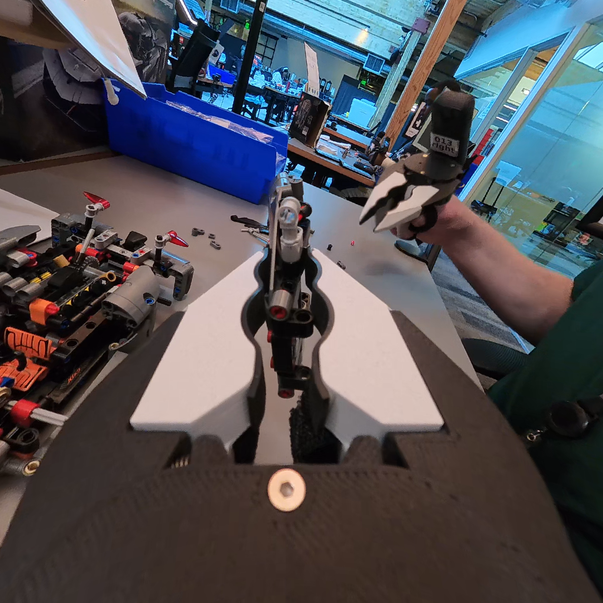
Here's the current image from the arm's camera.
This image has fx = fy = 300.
1. Depth of the grey tabletop at pixel x=163, y=188 from the viewer (cm)?
43.4 cm.
2. Depth of the spot at pixel x=397, y=217 from the viewer (cm)?
36.4 cm.
3. Depth of the spot at pixel x=172, y=183 from the viewer (cm)?
46.1 cm.
4. Depth of the chassis at pixel x=48, y=304 from the viewer (cm)?
15.5 cm.
